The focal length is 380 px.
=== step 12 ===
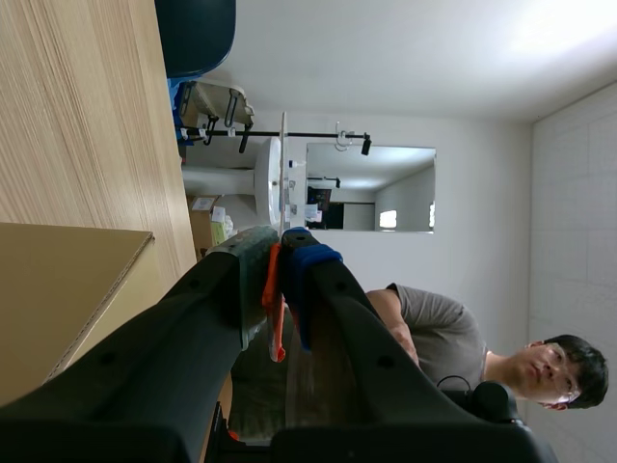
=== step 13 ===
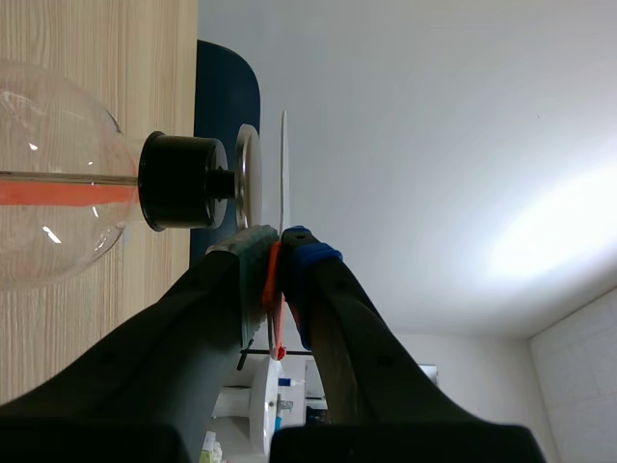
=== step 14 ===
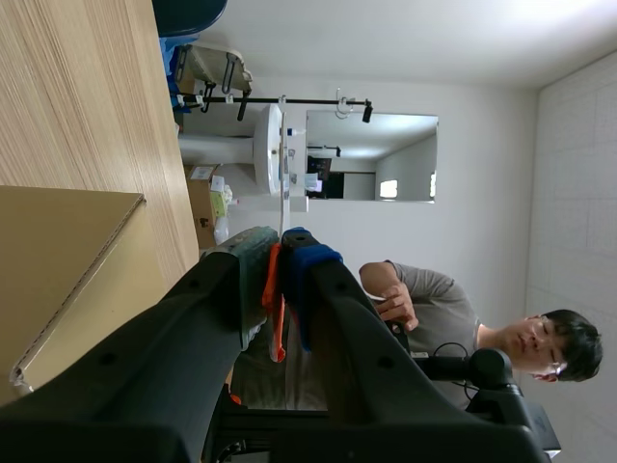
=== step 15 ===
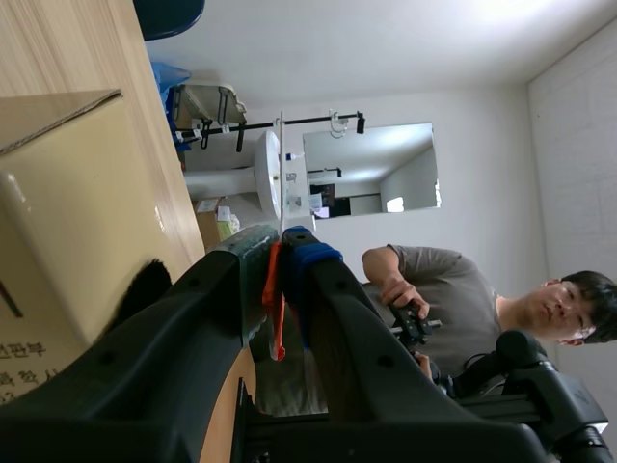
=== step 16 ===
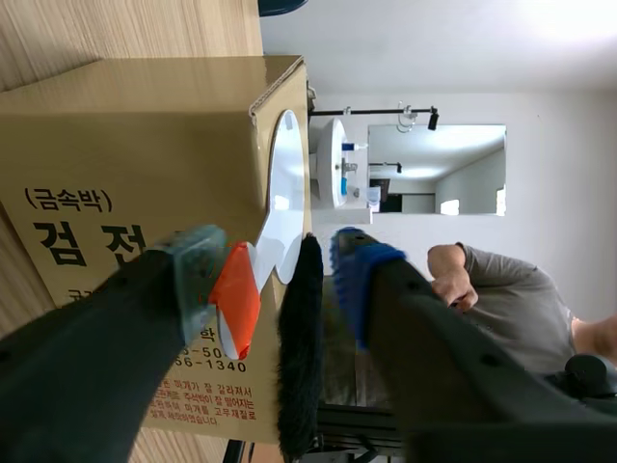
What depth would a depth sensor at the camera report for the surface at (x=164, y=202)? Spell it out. Twelve centimetres
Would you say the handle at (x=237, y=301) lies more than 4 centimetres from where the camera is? Yes
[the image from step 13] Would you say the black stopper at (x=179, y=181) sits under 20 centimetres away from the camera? Yes
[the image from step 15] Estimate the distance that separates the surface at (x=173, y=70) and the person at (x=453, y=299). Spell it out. One hundred sixty-one centimetres
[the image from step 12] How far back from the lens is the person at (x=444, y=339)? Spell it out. One hundred centimetres
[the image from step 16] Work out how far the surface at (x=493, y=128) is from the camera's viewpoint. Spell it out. Two hundred thirty-eight centimetres
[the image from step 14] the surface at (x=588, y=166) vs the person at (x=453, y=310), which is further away The surface at (x=588, y=166)
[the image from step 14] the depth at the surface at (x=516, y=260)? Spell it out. Two hundred fifty-six centimetres
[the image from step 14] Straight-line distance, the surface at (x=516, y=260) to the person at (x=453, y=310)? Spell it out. One hundred eighty-two centimetres
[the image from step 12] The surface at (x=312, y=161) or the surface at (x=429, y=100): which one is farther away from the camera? The surface at (x=312, y=161)
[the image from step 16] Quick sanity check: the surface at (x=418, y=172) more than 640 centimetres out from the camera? No
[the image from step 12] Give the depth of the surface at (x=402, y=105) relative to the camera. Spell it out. Two hundred thirty-three centimetres
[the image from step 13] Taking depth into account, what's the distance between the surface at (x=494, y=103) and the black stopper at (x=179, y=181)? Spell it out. One hundred sixteen centimetres
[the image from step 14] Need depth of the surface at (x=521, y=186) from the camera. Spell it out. Two hundred fifty-one centimetres
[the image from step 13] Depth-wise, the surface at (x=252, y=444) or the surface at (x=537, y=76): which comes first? The surface at (x=537, y=76)
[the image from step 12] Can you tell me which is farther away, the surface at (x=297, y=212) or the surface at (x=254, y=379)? The surface at (x=297, y=212)
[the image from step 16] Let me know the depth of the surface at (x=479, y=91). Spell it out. Two hundred thirty-five centimetres
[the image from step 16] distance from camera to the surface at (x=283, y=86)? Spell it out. Fourteen centimetres
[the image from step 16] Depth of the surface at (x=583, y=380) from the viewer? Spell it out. Eighty-two centimetres
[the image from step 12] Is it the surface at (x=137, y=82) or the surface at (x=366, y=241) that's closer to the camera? The surface at (x=137, y=82)
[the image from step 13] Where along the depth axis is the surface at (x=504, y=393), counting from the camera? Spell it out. Two hundred forty centimetres
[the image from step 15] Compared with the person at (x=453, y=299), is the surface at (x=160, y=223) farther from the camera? No
